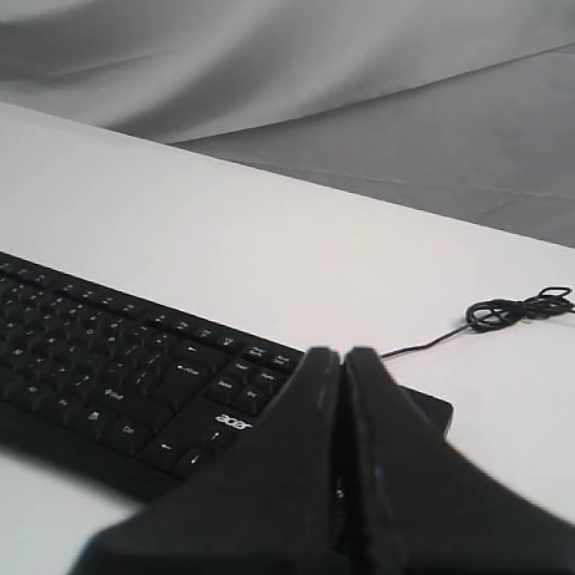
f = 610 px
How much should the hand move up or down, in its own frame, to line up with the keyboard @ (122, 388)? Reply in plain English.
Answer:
The up/down move of the end effector in its own frame that lines it up with the keyboard @ (122, 388) is 13.9 cm down.
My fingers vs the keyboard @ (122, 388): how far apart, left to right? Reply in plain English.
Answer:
The side offset from the fingertips to the keyboard @ (122, 388) works out to 12.9 cm to the left.
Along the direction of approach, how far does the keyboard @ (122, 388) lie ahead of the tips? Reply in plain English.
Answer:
Along the gripper's pointing direction, the keyboard @ (122, 388) lies ahead of the fingertips by 22.9 cm.
